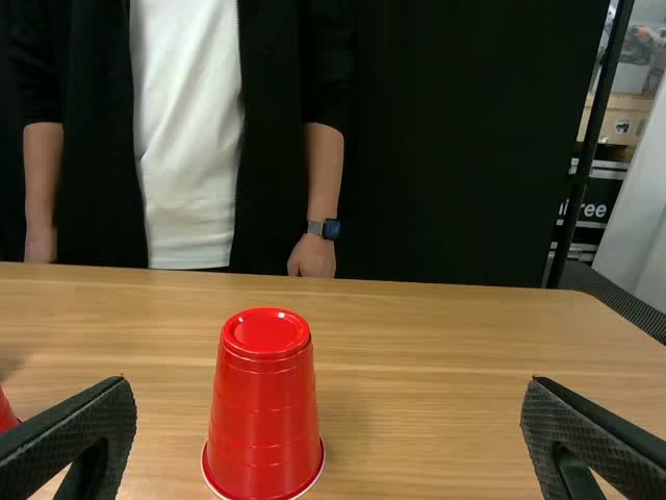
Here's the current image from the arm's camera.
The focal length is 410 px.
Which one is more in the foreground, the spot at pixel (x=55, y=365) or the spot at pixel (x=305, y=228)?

The spot at pixel (x=55, y=365) is the nearer one.

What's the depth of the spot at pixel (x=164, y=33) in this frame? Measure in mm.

The camera is 557 mm from the spot at pixel (x=164, y=33).

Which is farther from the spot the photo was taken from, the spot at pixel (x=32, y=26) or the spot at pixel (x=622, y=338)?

The spot at pixel (x=32, y=26) is further.

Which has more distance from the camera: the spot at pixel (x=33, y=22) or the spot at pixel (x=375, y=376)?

Looks like the spot at pixel (x=33, y=22).

